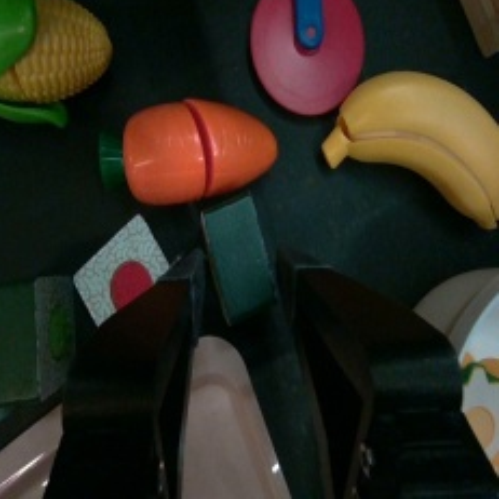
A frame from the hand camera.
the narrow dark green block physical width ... 2.1 cm
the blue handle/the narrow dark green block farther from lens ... the blue handle
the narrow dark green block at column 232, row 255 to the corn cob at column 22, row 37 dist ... 10.5 cm
